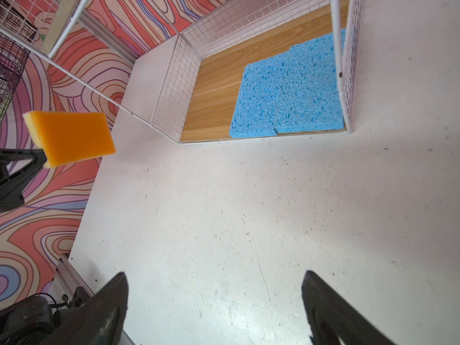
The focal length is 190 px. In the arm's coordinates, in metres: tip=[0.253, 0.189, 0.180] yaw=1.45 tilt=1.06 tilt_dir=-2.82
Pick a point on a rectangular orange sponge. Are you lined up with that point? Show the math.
Rectangular orange sponge: pixel (72, 137)
Spot straight below the gripper: (300, 273)
Offset right in the image ≈ -0.235 m
Offset up in the image ≈ 0.168 m
Image right, in the arm's axes = (cos(yaw), sin(yaw)) = (cos(1.45), sin(1.45)) = (0.121, 0.993)
Image up, in the arm's axes = (-sin(yaw), cos(yaw)) = (-0.993, 0.121)
Move = offset right · image right + offset up · image up = -0.235 · (0.121, 0.993) + 0.168 · (-0.993, 0.121) = (-0.195, -0.213) m
Goal = tip + move = (0.253, 0.189) + (-0.195, -0.213) = (0.058, -0.024) m
Distance to move = √((-0.195)² + (-0.213)²) = 0.289 m
Lined up (within 0.02 m)? 0.289 ≥ 0.02, so no
